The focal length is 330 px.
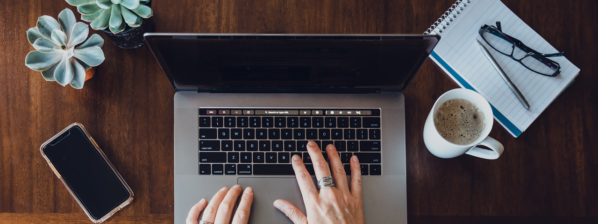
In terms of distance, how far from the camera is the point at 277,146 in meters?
0.76

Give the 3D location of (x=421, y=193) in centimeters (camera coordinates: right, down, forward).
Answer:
(29, 19, 79)

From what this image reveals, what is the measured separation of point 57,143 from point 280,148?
51 cm

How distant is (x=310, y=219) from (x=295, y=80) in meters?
0.31

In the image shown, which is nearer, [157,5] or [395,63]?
[395,63]

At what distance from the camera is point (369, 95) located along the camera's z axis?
780mm

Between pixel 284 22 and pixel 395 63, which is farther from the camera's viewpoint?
pixel 284 22

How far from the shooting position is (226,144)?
76 cm

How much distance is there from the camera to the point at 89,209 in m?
0.76

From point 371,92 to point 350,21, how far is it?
196 millimetres

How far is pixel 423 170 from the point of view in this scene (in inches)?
31.2

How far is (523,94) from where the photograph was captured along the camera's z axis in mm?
785

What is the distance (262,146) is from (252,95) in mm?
122

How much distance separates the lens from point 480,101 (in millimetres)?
679

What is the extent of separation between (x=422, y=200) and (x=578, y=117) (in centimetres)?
43

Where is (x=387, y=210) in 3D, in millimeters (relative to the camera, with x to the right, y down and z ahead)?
(199, 222, 751)

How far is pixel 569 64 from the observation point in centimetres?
79

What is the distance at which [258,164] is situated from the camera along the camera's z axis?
2.49ft

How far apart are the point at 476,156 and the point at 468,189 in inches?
4.8

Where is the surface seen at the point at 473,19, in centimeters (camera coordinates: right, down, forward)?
(43, -23, 82)
